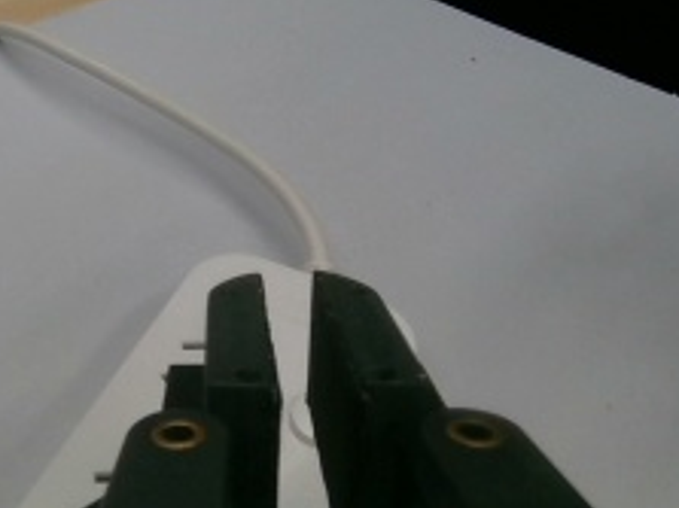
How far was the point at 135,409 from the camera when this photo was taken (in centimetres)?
14.8

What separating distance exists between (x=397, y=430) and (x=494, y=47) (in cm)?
35.3

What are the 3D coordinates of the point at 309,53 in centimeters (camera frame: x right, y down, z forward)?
(-1.8, -10.5, 35.6)

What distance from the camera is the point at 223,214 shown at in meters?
0.25

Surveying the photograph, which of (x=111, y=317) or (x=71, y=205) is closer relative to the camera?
(x=111, y=317)

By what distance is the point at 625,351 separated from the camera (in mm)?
237

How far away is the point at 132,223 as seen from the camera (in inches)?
9.35

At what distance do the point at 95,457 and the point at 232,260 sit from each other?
2.86 inches

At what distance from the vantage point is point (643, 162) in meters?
0.33

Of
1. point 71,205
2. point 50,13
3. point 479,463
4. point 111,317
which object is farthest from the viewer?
point 50,13

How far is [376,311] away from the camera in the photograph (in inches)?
3.76

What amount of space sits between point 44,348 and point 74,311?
1.7 centimetres

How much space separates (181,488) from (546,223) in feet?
0.80

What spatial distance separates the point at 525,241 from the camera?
27.1cm

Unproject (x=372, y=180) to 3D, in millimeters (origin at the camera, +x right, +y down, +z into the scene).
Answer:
(12, -30, 283)

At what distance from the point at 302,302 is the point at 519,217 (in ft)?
0.42

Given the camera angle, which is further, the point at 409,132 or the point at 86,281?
the point at 409,132

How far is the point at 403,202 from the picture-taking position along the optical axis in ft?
0.91

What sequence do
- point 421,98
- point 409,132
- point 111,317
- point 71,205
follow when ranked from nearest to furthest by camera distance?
point 111,317 → point 71,205 → point 409,132 → point 421,98

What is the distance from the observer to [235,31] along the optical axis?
361 mm

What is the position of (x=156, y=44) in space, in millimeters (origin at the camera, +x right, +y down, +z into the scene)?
(-95, -109, 338)

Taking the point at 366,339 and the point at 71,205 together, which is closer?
the point at 366,339

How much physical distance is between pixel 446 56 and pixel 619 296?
0.578 feet
